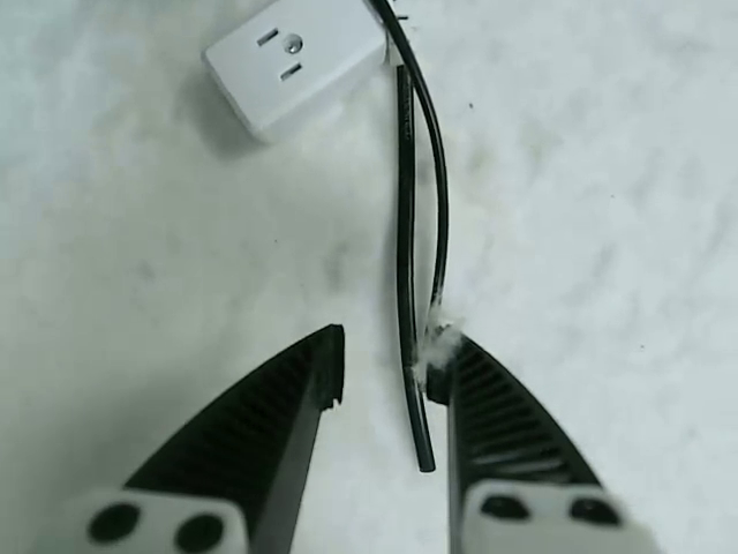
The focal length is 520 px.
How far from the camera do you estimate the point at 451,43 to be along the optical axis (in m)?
0.169

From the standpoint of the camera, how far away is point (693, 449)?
16.3 cm

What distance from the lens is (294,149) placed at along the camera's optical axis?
6.73 inches

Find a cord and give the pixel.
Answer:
(403, 230)

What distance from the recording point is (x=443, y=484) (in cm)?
16.5

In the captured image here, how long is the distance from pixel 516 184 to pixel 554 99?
0.029 meters

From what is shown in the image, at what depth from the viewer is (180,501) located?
0.249ft

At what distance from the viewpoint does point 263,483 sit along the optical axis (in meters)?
0.085

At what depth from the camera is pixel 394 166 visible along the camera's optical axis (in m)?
0.169

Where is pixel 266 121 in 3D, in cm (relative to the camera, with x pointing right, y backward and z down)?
(-2.7, -15.1, -4.2)

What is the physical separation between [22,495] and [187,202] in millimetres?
109

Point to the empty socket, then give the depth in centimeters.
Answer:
(294, 58), 15.0 centimeters

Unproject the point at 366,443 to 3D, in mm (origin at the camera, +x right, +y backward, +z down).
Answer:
(1, -167, 55)

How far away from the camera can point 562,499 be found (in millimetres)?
77

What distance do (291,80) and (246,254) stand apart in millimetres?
56

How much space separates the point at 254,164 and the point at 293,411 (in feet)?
0.311
